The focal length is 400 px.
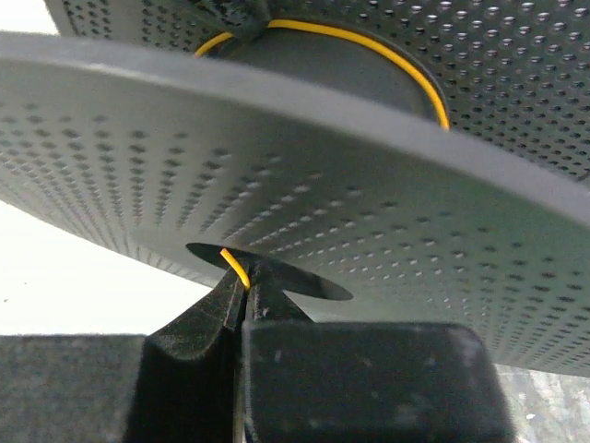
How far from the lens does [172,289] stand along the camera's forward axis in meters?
0.238

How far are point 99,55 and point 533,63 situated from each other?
4.12 inches

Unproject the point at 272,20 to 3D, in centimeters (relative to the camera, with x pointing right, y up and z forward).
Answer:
(-0.6, 5.5, 10.9)

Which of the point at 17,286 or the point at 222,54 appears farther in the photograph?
the point at 17,286

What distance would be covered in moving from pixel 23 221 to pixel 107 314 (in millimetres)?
91

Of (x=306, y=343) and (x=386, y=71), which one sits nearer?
(x=306, y=343)

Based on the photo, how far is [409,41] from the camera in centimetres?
10.8

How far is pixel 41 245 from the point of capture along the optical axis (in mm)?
252

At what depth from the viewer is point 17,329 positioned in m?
0.241

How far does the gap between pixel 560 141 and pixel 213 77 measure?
0.417ft

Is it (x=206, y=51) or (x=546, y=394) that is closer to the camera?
(x=206, y=51)

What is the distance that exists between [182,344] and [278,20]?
8.8 centimetres

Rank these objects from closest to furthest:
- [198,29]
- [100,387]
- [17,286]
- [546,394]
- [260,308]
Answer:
1. [100,387]
2. [260,308]
3. [198,29]
4. [546,394]
5. [17,286]

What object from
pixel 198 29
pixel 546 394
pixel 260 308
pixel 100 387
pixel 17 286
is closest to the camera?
pixel 100 387

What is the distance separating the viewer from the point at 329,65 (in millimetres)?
110

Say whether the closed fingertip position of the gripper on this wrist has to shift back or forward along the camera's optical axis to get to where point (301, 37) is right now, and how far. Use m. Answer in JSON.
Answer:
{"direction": "back", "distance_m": 0.037}

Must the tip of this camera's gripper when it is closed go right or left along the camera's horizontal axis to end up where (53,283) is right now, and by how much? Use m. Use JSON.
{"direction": "left", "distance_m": 0.140}

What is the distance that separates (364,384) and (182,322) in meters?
0.063

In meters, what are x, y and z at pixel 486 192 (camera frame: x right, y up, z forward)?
(0.021, 0.003, 0.046)

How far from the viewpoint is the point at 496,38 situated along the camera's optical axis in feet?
0.328

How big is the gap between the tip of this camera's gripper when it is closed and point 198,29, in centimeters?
8.3

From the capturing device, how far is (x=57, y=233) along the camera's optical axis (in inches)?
9.97

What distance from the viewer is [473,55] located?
106 mm

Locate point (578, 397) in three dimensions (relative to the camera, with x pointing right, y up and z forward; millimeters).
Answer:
(140, -87, 207)

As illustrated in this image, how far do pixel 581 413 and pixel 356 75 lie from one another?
206 mm

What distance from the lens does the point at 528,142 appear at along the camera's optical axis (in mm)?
131

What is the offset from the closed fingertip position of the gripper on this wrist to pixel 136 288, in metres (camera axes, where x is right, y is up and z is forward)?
(-0.082, -0.023, 0.091)
